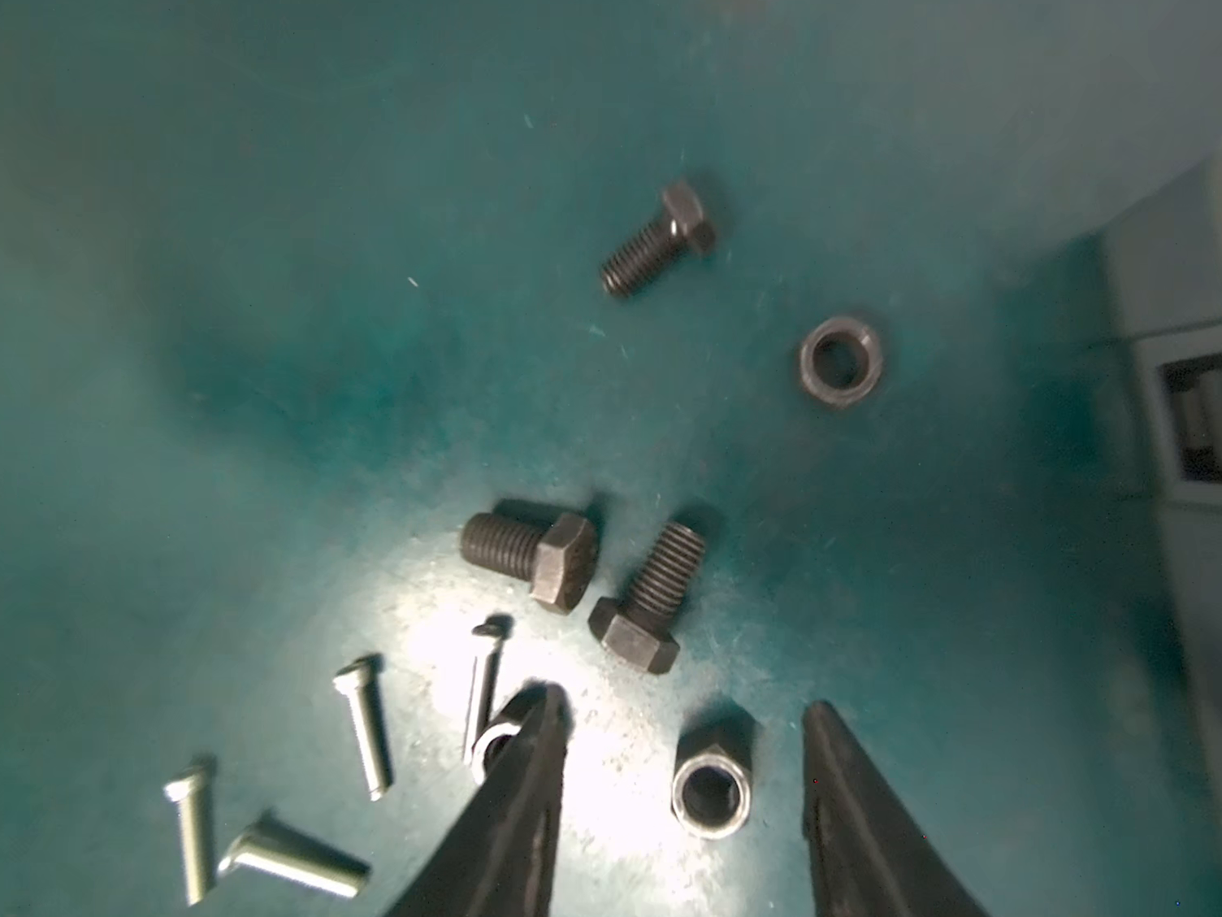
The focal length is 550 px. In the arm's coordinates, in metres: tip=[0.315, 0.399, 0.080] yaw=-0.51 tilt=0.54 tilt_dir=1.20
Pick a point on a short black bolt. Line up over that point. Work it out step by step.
Short black bolt: pixel (630, 627)
Where the gripper would land: (688, 629)
Gap right in the picture ≈ -0.013 m
Gap up in the picture ≈ 0.005 m
Picture right, in the arm's axes = (cos(yaw), sin(yaw)) = (cos(-0.51), sin(-0.51)) = (0.873, -0.488)
Picture up, in the arm's axes = (-sin(yaw), cos(yaw)) = (0.488, 0.873)
Move = gap right × picture right + gap up × picture up = -0.013 × (0.873, -0.488) + 0.005 × (0.488, 0.873) = (-0.009, 0.011) m
Goal = tip + move = (0.315, 0.399) + (-0.009, 0.011) = (0.306, 0.410) m
Distance to move = √((-0.009)² + 0.011²) = 0.014 m
Lined up already (within 0.02 m)? 0.014 < 0.02, so yes
